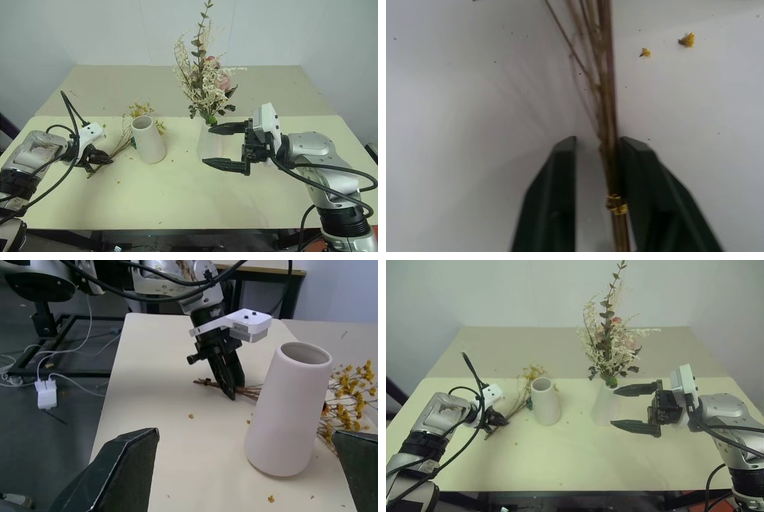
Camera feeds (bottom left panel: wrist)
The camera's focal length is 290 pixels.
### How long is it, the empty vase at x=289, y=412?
14.8 centimetres.

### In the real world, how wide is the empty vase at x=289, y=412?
6.9 centimetres.

